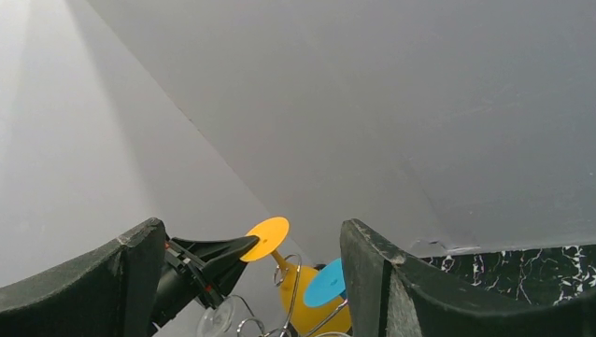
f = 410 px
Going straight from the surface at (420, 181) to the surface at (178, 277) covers 49.4 cm.
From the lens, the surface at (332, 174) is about 86.4 cm away.
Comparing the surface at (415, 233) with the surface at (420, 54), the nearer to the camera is the surface at (420, 54).
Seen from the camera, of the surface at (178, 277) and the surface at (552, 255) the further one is the surface at (552, 255).
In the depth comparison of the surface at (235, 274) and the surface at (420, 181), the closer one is the surface at (235, 274).
